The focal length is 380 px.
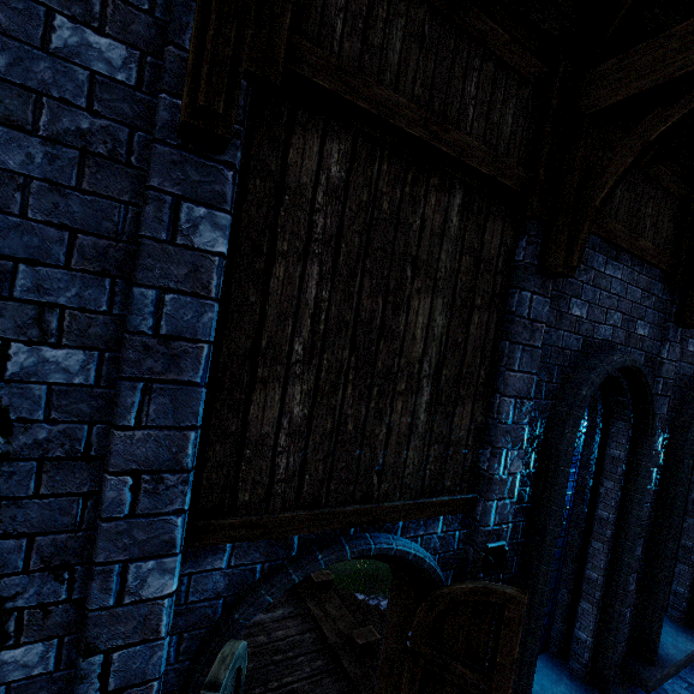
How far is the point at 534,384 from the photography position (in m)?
3.64

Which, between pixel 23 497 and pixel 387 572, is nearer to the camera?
pixel 23 497

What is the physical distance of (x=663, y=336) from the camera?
4967 millimetres

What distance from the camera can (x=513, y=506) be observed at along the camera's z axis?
12.0 ft

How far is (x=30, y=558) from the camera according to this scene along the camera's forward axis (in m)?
1.90

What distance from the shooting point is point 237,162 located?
2.15 meters

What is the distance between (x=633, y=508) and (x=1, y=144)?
6438mm

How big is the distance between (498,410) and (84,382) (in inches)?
124

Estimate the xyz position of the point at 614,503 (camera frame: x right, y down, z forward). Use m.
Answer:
(3.32, 1.95, 4.69)

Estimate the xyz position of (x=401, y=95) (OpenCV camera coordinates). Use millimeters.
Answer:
(381, -1725, 2665)

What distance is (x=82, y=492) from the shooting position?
6.50 ft

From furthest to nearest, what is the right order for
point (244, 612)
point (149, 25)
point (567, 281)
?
point (567, 281), point (244, 612), point (149, 25)

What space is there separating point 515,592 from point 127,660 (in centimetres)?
268

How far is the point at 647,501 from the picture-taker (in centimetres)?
509

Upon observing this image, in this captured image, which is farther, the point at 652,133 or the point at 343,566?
the point at 343,566

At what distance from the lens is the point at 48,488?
1.91 m

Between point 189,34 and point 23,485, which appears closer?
point 23,485

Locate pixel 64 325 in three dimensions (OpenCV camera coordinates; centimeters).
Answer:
(-137, -10, 189)

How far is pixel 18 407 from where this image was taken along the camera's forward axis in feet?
6.00

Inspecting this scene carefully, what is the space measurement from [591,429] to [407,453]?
3.31 meters

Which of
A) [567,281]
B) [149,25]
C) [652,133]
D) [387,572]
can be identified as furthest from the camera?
[387,572]

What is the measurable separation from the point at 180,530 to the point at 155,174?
191 centimetres

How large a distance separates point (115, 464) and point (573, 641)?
234 inches
